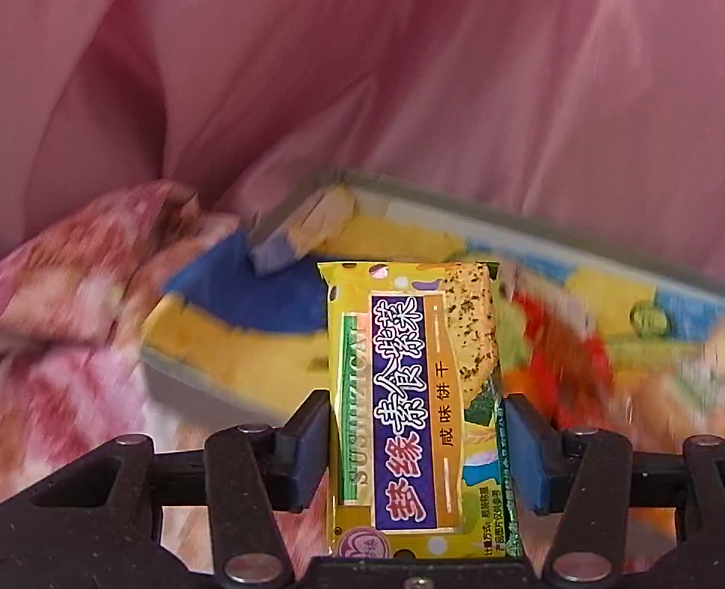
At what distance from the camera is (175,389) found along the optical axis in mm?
239

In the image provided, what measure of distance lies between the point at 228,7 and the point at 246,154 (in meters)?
0.130

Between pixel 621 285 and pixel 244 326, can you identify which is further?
pixel 621 285

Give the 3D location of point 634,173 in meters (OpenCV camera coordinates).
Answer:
(0.195, -0.087, 0.363)

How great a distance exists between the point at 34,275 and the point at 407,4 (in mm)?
357

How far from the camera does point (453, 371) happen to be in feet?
0.486

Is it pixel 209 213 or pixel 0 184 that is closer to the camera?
pixel 0 184

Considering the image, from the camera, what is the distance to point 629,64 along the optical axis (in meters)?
0.317

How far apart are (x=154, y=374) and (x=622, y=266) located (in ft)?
1.089

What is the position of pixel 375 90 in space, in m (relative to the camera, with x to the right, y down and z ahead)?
(0.008, -0.170, 0.446)

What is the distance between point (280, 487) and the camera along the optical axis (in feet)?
0.337

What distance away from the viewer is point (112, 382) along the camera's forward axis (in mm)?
271

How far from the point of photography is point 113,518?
0.069 metres

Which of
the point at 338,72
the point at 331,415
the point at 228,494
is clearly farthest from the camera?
the point at 338,72

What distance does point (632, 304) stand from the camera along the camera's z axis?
14.77 inches

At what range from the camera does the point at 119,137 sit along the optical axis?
13.37 inches

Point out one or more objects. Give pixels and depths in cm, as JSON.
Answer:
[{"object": "grey snack tray", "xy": [563, 251], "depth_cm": 40.1}, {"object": "bulky pink duvet", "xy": [488, 19], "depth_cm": 39.7}, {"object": "yellow cracker packet", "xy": [414, 393], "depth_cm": 14.5}, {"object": "floral pink bedspread", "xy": [2, 415], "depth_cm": 26.9}]

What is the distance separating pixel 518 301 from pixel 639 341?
0.417 ft
